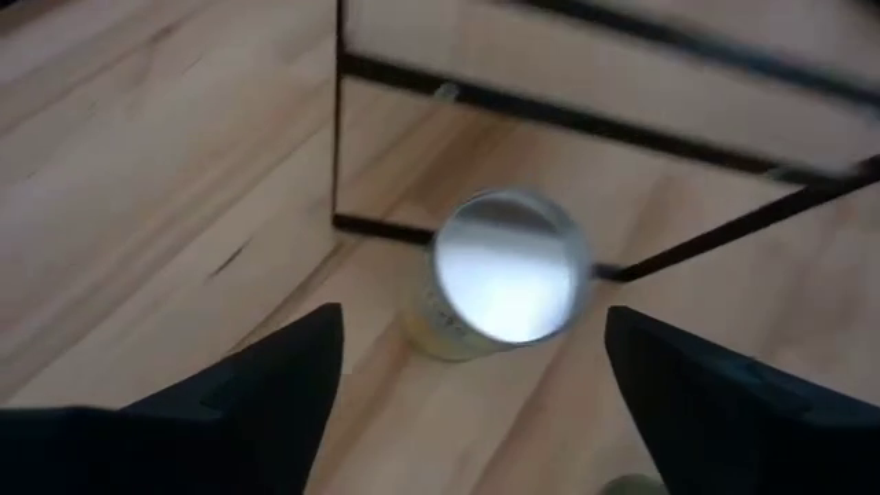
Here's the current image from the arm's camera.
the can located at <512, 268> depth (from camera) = 0.187 m
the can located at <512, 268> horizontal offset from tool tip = Right by 0.019 m
